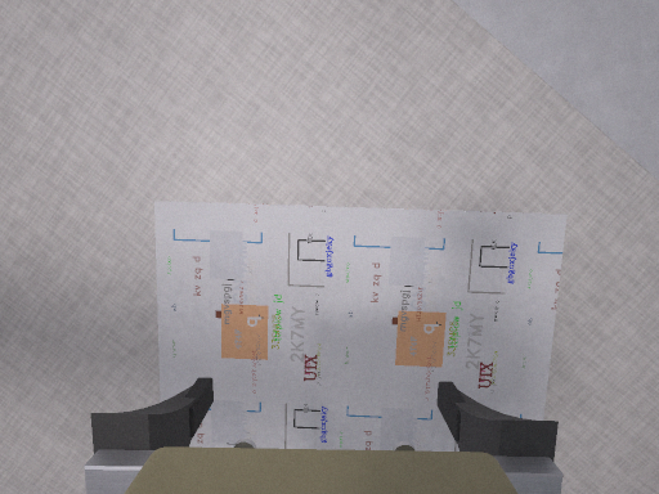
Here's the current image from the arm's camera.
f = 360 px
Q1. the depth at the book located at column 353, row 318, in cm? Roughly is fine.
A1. The book located at column 353, row 318 sits about 22 cm away.

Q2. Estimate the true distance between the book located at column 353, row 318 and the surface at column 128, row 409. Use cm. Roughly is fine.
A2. I'd say 18 cm.

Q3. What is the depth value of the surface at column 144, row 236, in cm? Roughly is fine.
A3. Around 24 cm.

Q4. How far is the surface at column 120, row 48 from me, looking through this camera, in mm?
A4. The surface at column 120, row 48 sits about 226 mm away.

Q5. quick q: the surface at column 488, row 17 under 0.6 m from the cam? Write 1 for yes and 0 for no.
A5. 0

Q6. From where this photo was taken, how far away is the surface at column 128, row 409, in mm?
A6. The depth is 257 mm.

